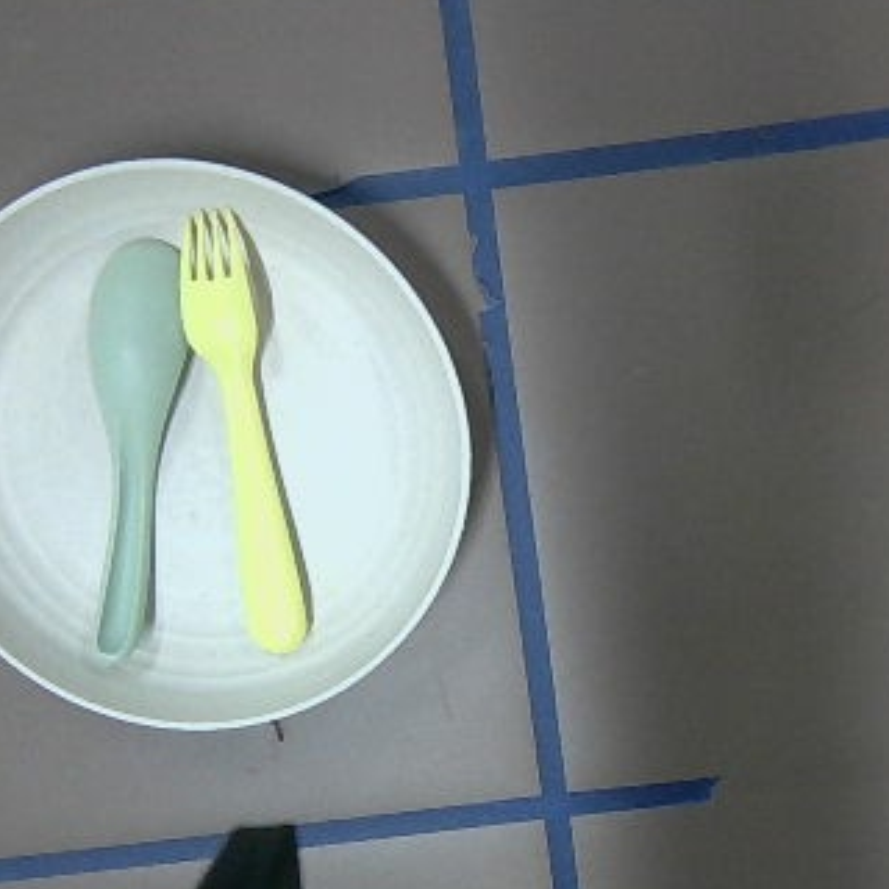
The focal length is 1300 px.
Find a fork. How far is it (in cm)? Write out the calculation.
Position in the image: (218, 304)
Endpoints: (202, 211), (277, 652)
Apparent size = √((277 - 202)² + (652 - 211)²) = 447 px
Actual size ≈ 15.8 cm
Distance from the camera = focal length × actual size / apparent size = 1300 × 15.8 / 447 = 46.0 cm
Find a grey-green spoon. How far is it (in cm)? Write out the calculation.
Position in the image: (137, 345)
Endpoints: (138, 240), (138, 637)
Apparent size = 637 - 240 = 397 px
Actual size ≈ 14.4 cm
Distance from the camera = focal length × actual size / apparent size = 1300 × 14.4 / 397 = 47.2 cm
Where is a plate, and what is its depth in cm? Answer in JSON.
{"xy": [1, 451], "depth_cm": 47.0}
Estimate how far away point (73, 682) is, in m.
0.48
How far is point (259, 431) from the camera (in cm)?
46.4
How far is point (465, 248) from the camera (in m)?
0.46
